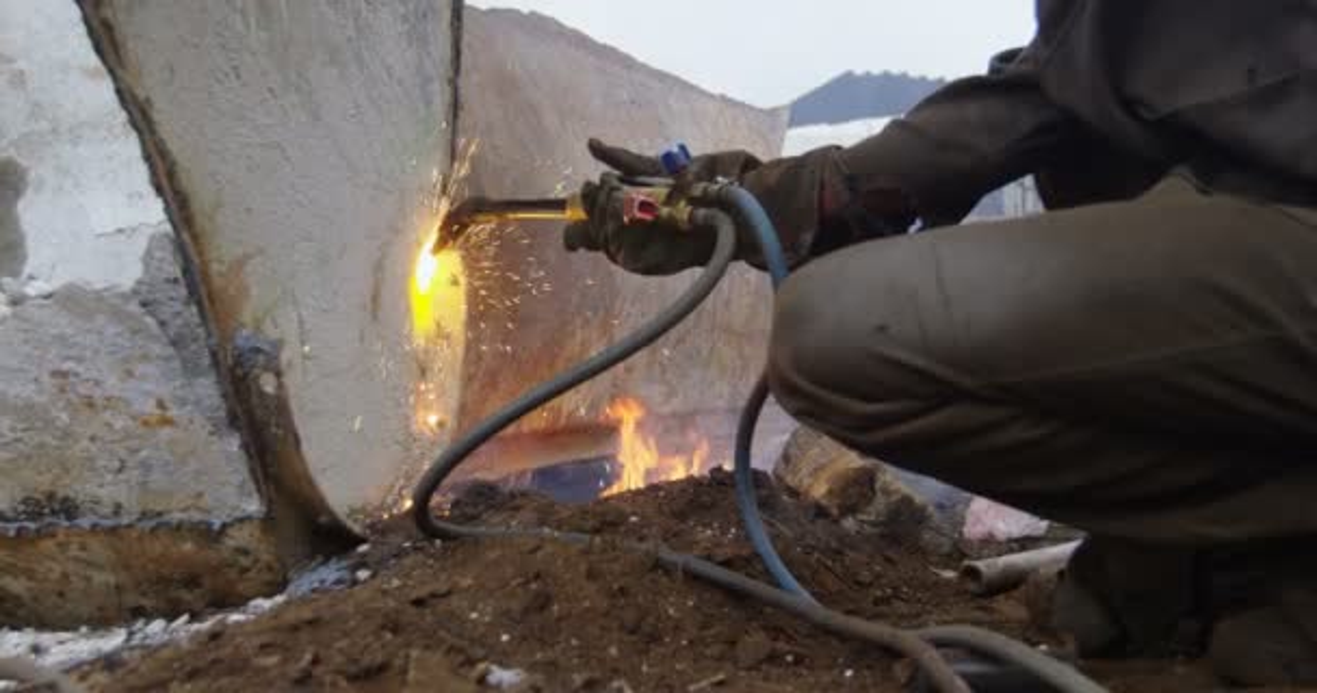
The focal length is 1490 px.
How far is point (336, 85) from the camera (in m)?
1.567
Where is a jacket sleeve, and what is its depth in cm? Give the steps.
Pixel: (917, 165)
Endpoints: (752, 260), (1060, 109)
Size in the image = sqrt((1060 - 752)^2 + (260 - 109)^2) = 343 px
Real size: about 32.5 cm
Depth = focal length * real size / size in the image = 1490 * 32.5 / 343 = 141.2 cm
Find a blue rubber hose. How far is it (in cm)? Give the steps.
Pixel: (759, 393)
Endpoints: (741, 189), (789, 592)
Size in the image = sqrt((789 - 741)^2 + (592 - 189)^2) = 406 px
Real size: about 38.3 cm
Depth = focal length * real size / size in the image = 1490 * 38.3 / 406 = 140.6 cm
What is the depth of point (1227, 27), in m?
1.179
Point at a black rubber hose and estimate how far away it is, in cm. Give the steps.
Pixel: (572, 380)
Endpoints: (416, 514), (733, 241)
Size in the image = sqrt((733 - 416)^2 + (514 - 241)^2) = 418 px
Real size: about 38.7 cm
Depth = focal length * real size / size in the image = 1490 * 38.7 / 418 = 137.9 cm
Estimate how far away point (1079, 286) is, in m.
1.136
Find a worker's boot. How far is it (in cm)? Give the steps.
Pixel: (1129, 600)
Endpoints: (1053, 594), (1201, 609)
Size in the image = sqrt((1201 - 1053)^2 + (609 - 594)^2) = 149 px
Real size: about 12.9 cm
Depth = focal length * real size / size in the image = 1490 * 12.9 / 149 = 129.0 cm
